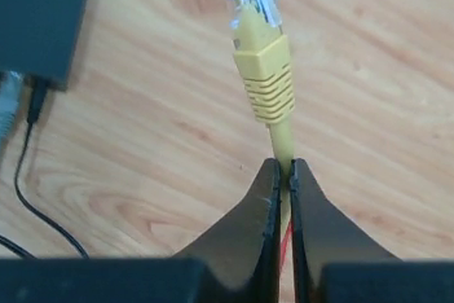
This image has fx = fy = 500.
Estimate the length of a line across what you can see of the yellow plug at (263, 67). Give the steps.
Physical size: about 1.3 cm
Opposite edges: (239, 72), (290, 63)
Apparent size = sqrt((290 - 239)^2 + (72 - 63)^2) = 52 px
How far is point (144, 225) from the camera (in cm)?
31.1
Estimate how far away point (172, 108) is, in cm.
34.1
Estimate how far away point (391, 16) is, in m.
0.444
